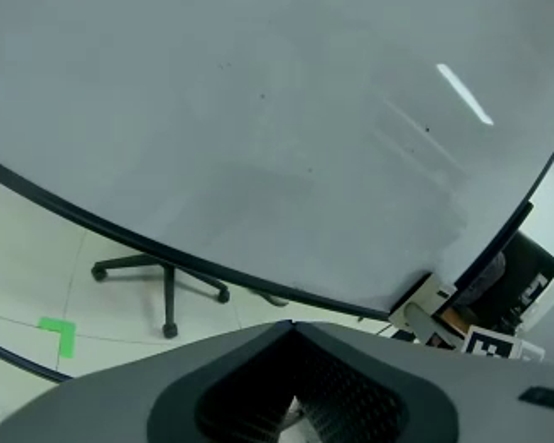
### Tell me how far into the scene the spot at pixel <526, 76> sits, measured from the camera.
Approx. 20.9 centimeters

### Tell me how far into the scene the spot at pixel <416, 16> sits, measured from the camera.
Approx. 16.3 centimeters

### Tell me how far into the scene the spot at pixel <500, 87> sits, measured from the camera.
Approx. 21.4 centimeters

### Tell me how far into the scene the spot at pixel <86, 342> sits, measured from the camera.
Approx. 85.4 centimeters

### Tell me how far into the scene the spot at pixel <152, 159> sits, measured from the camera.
Approx. 21.0 centimeters

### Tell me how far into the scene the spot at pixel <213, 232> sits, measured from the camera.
Approx. 26.3 centimeters

